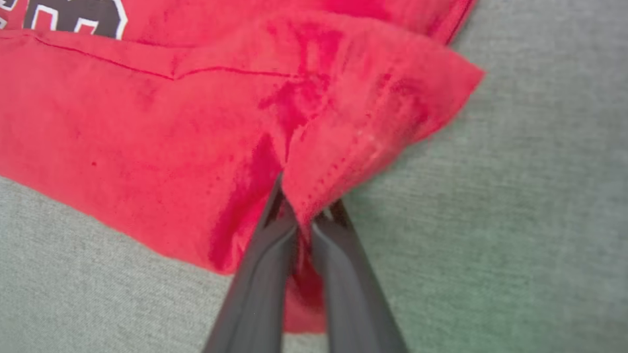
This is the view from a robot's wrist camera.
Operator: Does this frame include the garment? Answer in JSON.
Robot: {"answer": true}
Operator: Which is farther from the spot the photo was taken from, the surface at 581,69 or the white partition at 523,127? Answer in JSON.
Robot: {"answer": null}
